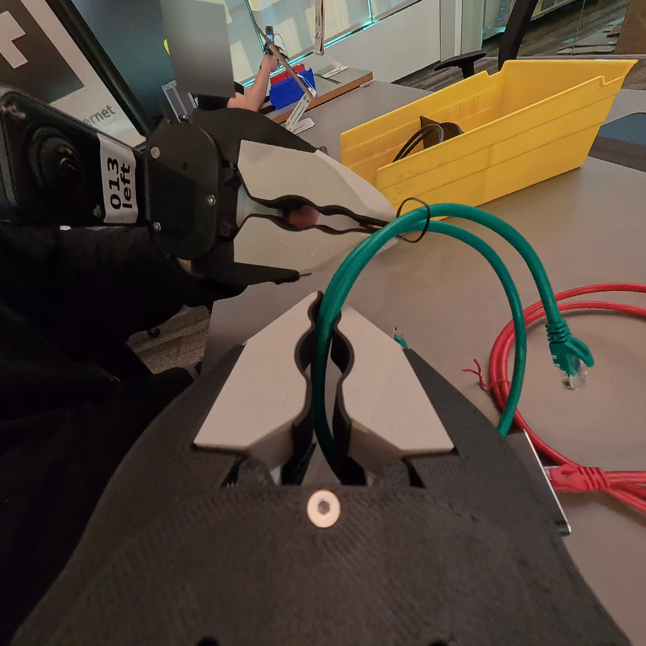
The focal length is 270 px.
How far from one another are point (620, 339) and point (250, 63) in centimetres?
523.8

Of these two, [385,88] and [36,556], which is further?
[385,88]

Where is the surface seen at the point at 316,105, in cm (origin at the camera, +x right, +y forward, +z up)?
(-3.9, 152.1, 121.9)

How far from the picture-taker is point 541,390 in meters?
0.202

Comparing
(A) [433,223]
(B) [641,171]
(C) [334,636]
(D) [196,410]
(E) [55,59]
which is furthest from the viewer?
(E) [55,59]

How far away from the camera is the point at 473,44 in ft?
12.417

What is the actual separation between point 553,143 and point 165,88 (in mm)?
1951

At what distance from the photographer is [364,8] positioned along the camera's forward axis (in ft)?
11.757

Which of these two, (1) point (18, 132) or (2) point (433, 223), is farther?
(2) point (433, 223)

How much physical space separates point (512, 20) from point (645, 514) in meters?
1.773

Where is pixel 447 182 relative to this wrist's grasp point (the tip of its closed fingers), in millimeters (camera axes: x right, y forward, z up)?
(155, 185, 160)

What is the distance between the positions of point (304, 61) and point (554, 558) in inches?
202.84

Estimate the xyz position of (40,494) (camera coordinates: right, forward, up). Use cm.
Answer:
(-19.7, 18.9, -11.9)

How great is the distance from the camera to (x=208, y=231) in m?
0.156

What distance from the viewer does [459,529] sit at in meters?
0.047

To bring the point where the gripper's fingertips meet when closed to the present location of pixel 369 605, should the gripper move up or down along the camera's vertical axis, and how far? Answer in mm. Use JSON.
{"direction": "down", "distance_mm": 56}

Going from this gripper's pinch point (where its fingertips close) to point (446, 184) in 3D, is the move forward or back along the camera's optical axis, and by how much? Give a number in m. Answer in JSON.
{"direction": "forward", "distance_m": 0.187}

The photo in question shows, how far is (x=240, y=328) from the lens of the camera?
365mm

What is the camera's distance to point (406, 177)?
323mm

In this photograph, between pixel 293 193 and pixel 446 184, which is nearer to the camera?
pixel 293 193

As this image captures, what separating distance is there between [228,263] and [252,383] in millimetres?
104

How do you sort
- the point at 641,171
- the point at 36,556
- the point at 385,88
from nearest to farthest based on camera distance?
1. the point at 36,556
2. the point at 641,171
3. the point at 385,88

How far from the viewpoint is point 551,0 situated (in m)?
3.395

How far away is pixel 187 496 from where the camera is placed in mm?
55

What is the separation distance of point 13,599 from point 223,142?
278mm

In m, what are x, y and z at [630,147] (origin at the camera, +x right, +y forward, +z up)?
(0.399, 0.352, 0.228)

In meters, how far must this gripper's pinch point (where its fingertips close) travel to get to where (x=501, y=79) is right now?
0.549
